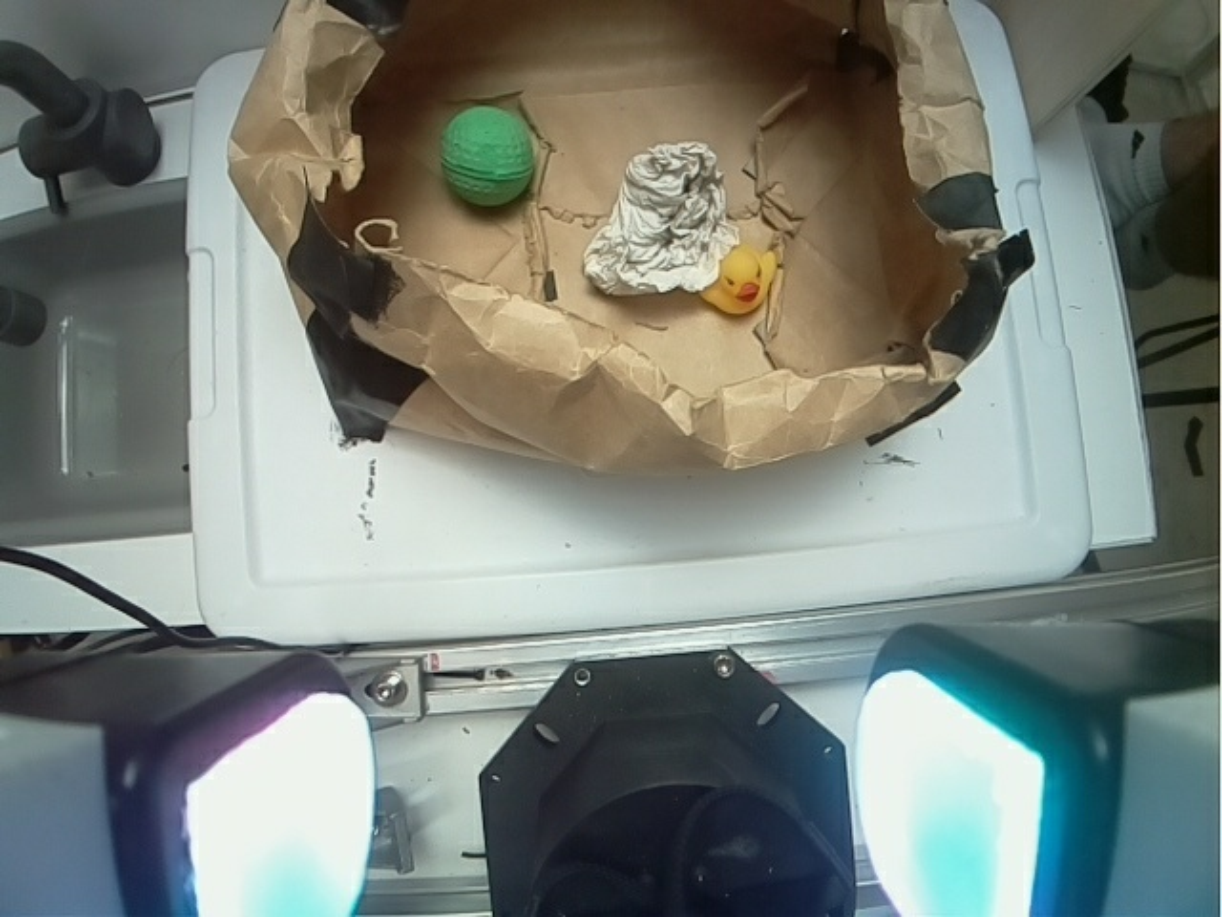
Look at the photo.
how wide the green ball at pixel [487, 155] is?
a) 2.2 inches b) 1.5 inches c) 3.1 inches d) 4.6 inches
b
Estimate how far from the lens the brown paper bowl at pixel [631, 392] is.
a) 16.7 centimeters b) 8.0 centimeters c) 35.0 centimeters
a
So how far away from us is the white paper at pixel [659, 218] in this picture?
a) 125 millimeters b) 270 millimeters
b
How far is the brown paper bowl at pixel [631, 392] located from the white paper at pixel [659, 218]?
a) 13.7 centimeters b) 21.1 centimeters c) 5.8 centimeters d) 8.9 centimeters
a
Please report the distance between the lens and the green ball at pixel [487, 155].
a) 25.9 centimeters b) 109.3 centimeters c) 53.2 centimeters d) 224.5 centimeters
a
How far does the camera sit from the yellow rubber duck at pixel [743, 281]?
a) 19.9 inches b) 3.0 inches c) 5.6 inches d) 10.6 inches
d
